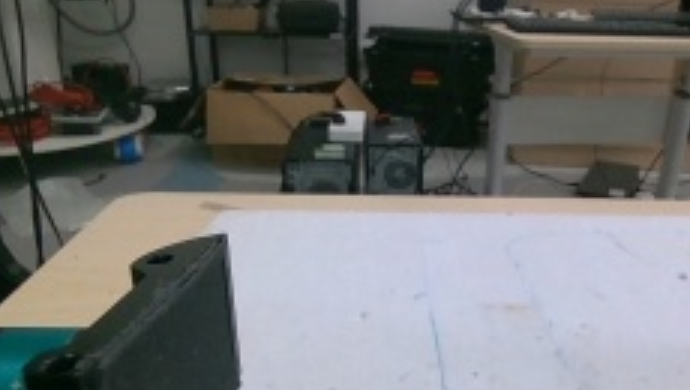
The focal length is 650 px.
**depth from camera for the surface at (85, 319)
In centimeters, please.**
roughly 34.2 cm

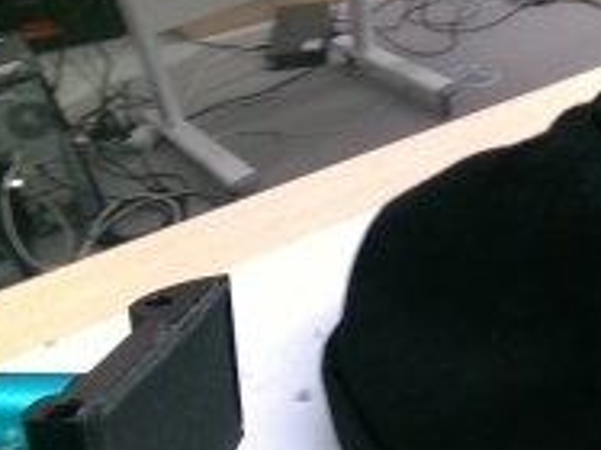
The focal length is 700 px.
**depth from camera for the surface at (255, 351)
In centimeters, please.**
roughly 29.5 cm

